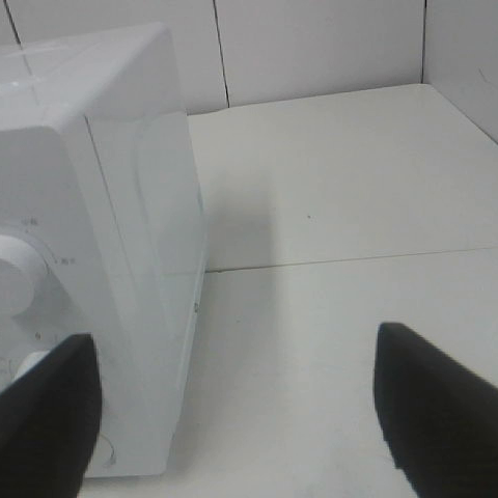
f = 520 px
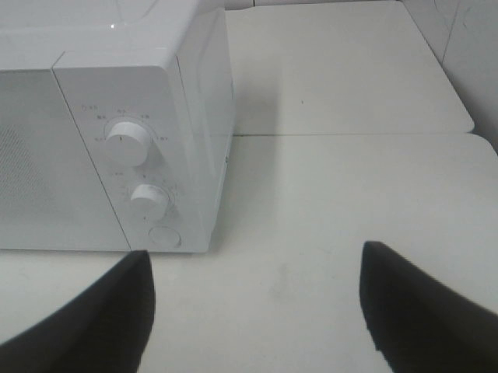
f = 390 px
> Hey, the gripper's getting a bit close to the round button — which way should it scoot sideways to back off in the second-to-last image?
right
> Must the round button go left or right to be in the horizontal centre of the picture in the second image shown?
right
